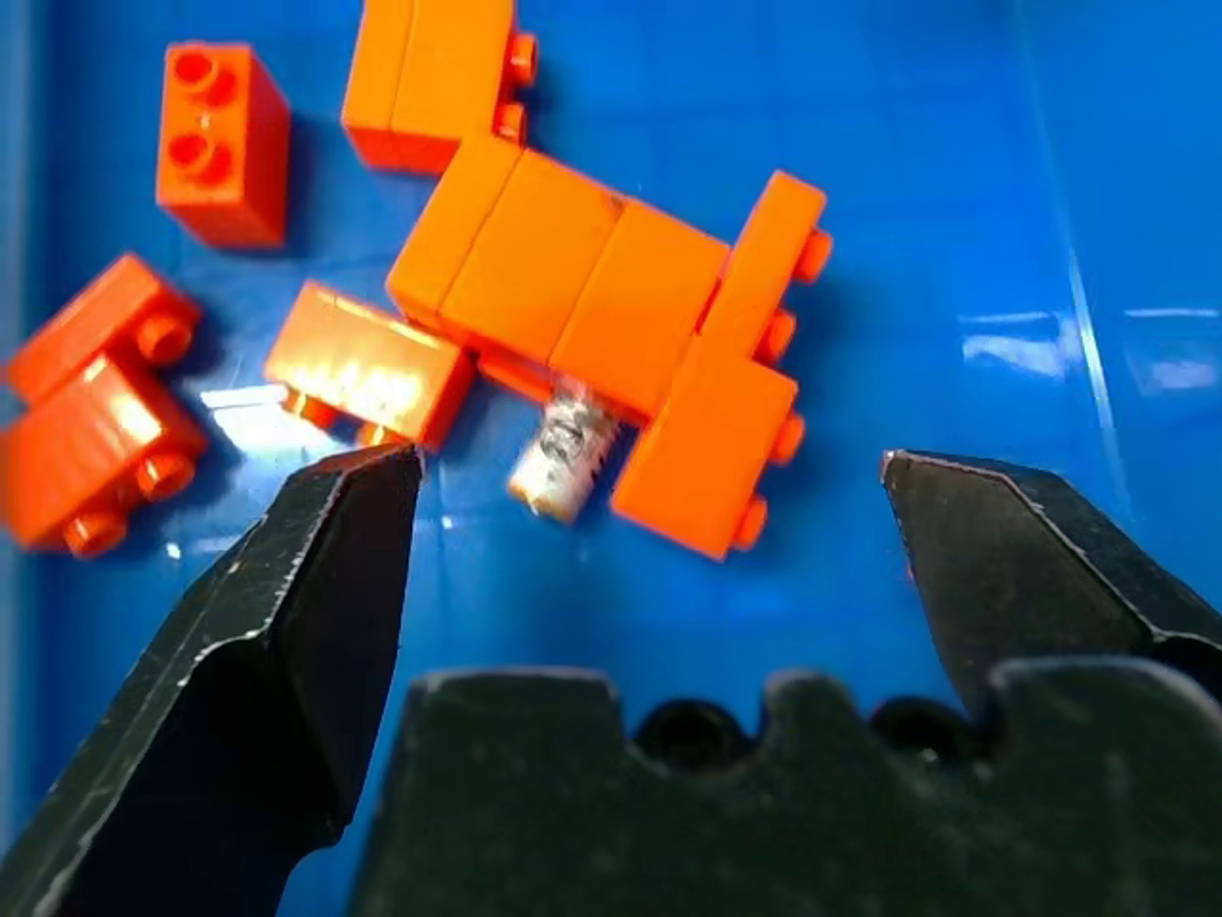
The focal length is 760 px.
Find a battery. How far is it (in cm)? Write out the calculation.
Location: (560, 447)
Edge pixels: (535, 437), (601, 472)
Size in the image = √((601 − 535)² + (472 − 437)²) = 75 px
Physical size ≈ 1.2 cm
Distance from the camera = focal length × physical size / size in the image = 760 × 1.2 / 75 = 12.2 cm
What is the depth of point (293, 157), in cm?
13.9
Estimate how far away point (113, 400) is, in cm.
11.7
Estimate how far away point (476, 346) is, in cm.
11.8
